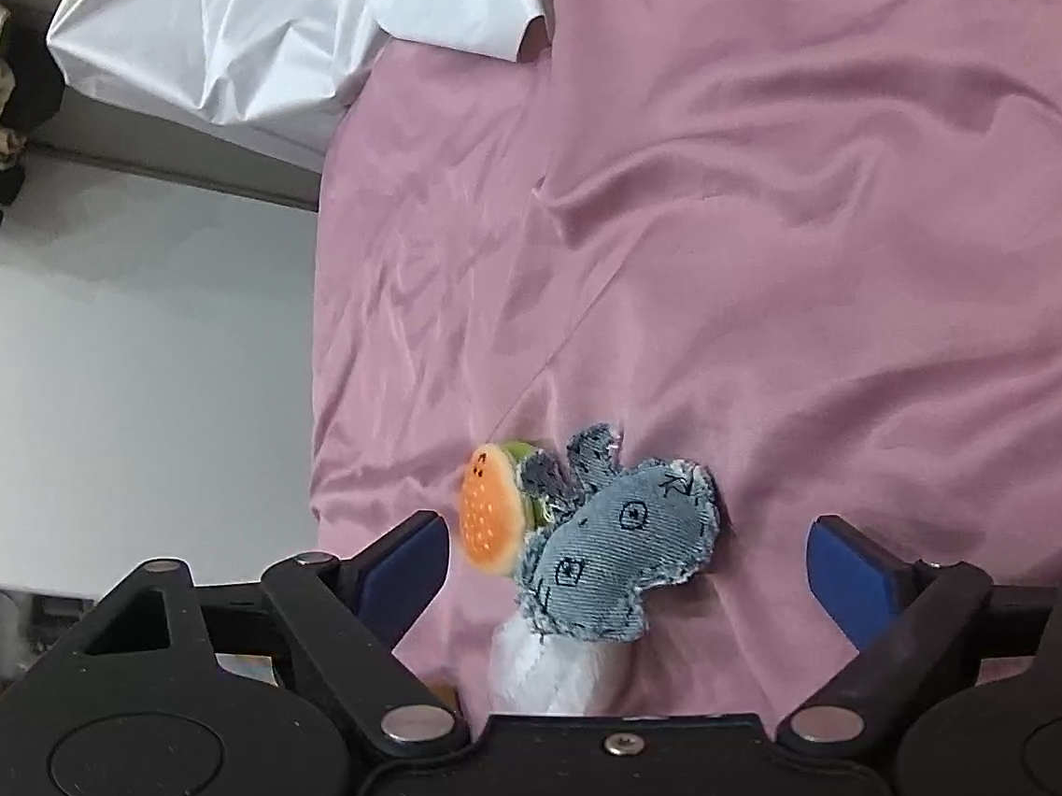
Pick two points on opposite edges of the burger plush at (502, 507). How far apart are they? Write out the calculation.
Real size ≈ 4.6 cm
Edges: (502, 444), (502, 575)
Apparent size = 575 − 444 = 131 px
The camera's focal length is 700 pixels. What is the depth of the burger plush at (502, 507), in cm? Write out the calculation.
Depth = focal length × real size ÷ apparent size = 700 × 4.6 ÷ 131 = 24.6 cm
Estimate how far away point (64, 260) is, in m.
1.092
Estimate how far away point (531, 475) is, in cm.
21.4
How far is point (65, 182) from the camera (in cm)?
111.8
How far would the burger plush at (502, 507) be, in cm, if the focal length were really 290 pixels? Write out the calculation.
Depth = focal length × real size ÷ apparent size = 290 × 4.6 ÷ 131 = 10.2 cm
